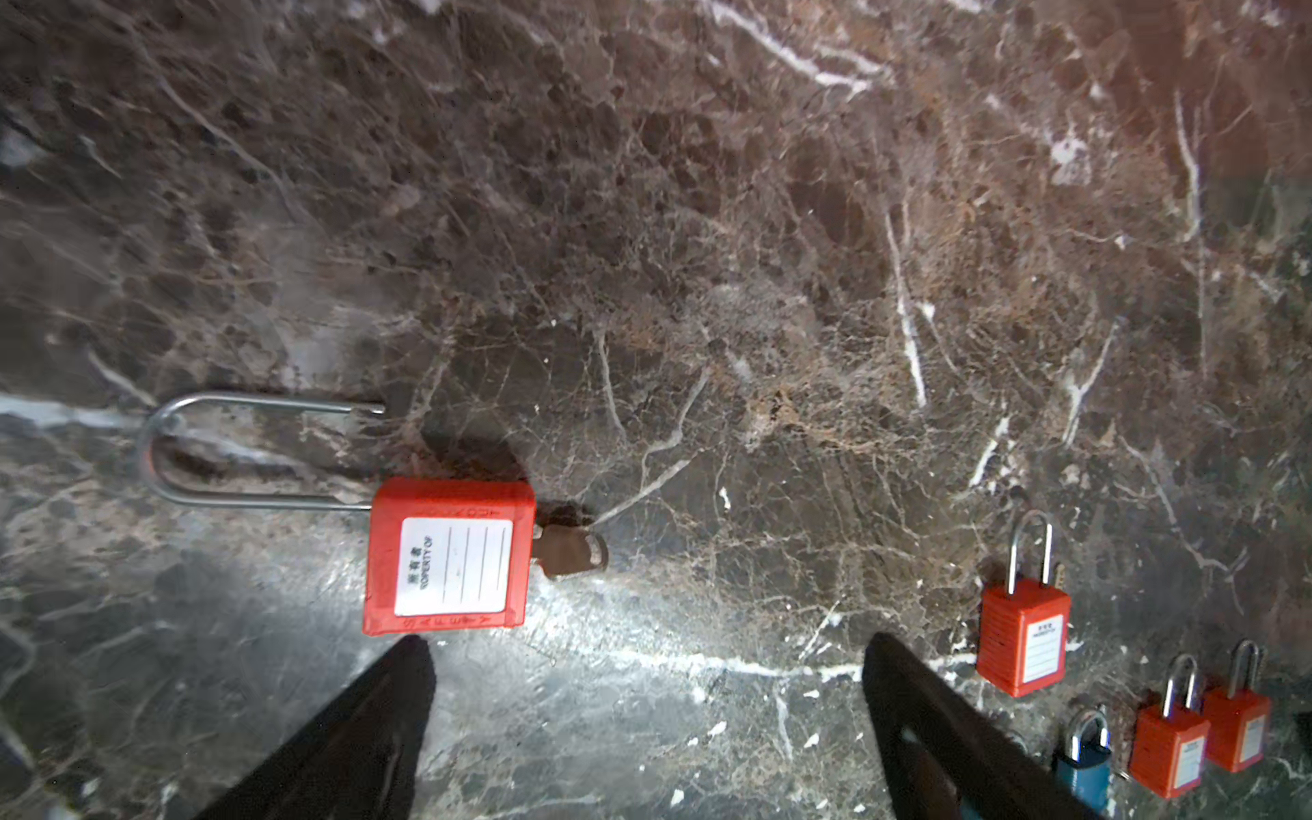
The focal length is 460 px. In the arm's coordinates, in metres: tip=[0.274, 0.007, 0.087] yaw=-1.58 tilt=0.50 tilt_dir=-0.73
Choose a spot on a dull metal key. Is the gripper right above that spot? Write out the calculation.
Dull metal key: pixel (571, 555)
Where the gripper would land: (568, 533)
Offset right in the picture: about 0.000 m
Offset up in the picture: about -0.008 m
Picture right, in the arm's axes = (cos(yaw), sin(yaw)) = (cos(-1.58), sin(-1.58)) = (-0.009, -1.000)
Picture up, in the arm's axes = (-sin(yaw), cos(yaw)) = (1.000, -0.009)
Move = offset right * picture right + offset up * picture up = 0.000 * (-0.009, -1.000) + (-0.008) * (1.000, -0.009) = (-0.008, 0.000) m
New position = tip + move = (0.274, 0.007) + (-0.008, 0.000) = (0.266, 0.007) m
Length of the move = sqrt((-0.008)^2 + 0.000^2) = 0.008 m
Lined up (within 0.02 m)? 0.008 < 0.02, so yes
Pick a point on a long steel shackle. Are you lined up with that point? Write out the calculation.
Long steel shackle: pixel (260, 502)
Where the gripper would land: (568, 533)
Offset right in the picture: about -0.089 m
Offset up in the picture: about 0.017 m
Picture right, in the arm's axes = (cos(yaw), sin(yaw)) = (cos(-1.58), sin(-1.58)) = (-0.009, -1.000)
Picture up, in the arm's axes = (-sin(yaw), cos(yaw)) = (1.000, -0.009)
Move = offset right * picture right + offset up * picture up = -0.089 * (-0.009, -1.000) + 0.017 * (1.000, -0.009) = (0.018, 0.089) m
New position = tip + move = (0.274, 0.007) + (0.018, 0.089) = (0.292, 0.096) m
Length of the move = sqrt(0.018^2 + 0.089^2) = 0.091 m
Lined up (within 0.02 m)? 0.091 >= 0.02, so no
